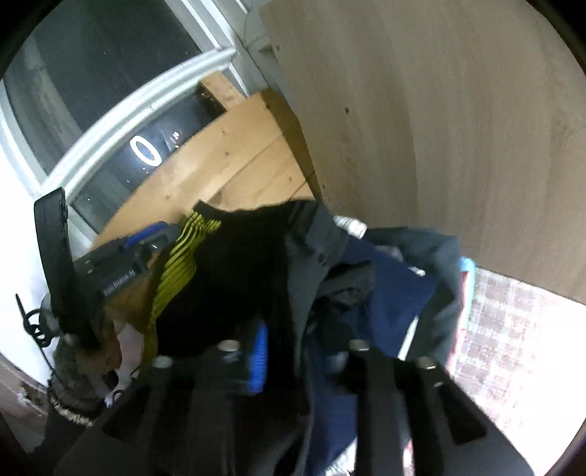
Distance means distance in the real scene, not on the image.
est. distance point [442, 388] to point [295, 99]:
34.5 centimetres
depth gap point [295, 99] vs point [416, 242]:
8.4 centimetres
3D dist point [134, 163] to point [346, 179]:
32.2 centimetres
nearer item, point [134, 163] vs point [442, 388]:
point [442, 388]
